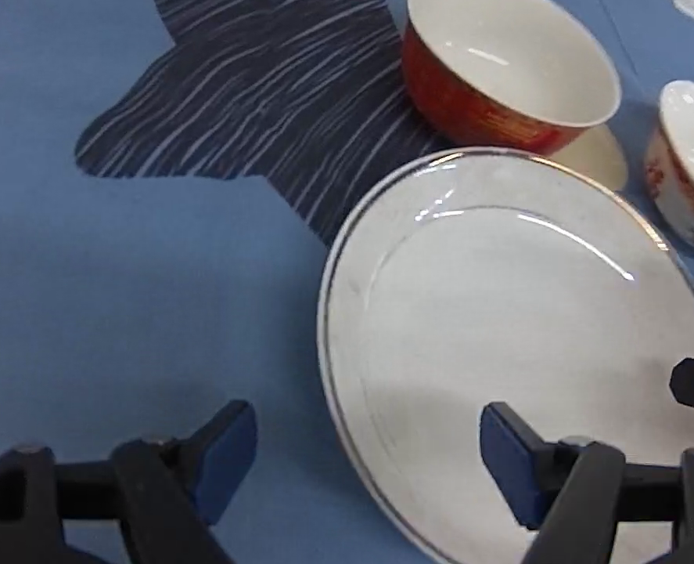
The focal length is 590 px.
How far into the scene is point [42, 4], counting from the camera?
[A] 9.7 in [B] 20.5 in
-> A
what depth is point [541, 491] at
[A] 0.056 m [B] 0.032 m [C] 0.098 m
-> C
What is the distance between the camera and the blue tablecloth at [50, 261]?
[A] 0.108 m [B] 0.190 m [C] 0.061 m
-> B
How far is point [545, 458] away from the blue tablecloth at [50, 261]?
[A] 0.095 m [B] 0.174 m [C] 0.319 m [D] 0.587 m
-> B
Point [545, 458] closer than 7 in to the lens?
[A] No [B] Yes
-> B
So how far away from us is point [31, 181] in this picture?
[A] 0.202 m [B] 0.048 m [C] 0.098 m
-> A
